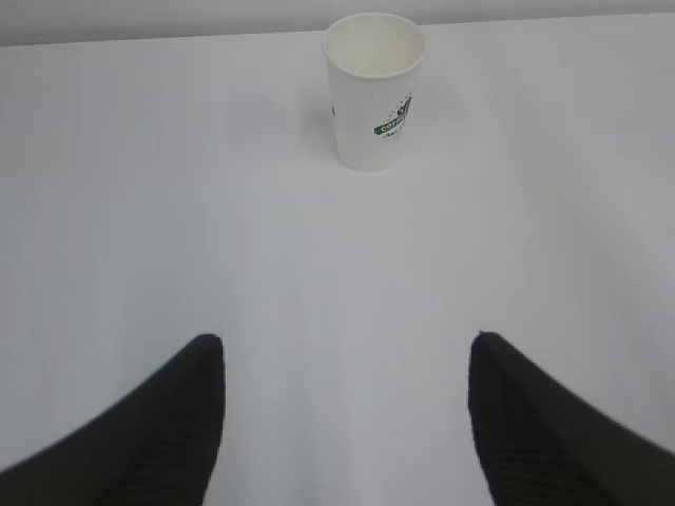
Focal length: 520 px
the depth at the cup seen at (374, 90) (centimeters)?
39.8 centimeters
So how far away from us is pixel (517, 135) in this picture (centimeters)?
51.9 centimeters
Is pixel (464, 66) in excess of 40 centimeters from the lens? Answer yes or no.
yes
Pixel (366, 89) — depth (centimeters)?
39.7 centimeters
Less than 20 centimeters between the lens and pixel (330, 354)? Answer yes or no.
no
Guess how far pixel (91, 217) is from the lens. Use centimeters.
44.6 centimeters
